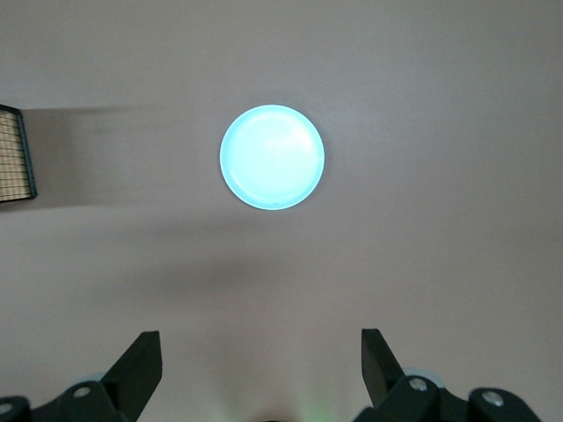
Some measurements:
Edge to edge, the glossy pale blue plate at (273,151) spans 18.8cm.
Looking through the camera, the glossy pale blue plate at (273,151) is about 62.0cm away.
